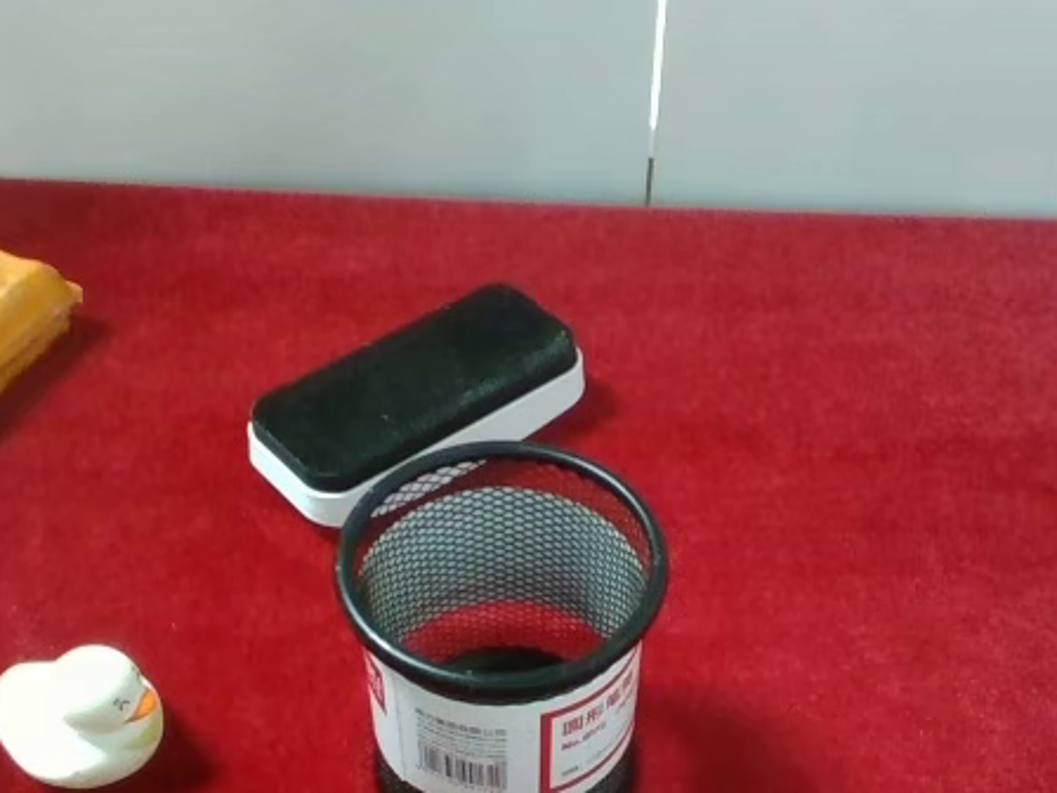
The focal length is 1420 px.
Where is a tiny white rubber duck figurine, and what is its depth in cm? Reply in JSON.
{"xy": [76, 718], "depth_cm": 42.3}
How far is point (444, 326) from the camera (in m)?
0.549
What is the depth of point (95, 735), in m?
0.427
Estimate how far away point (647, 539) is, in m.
0.387
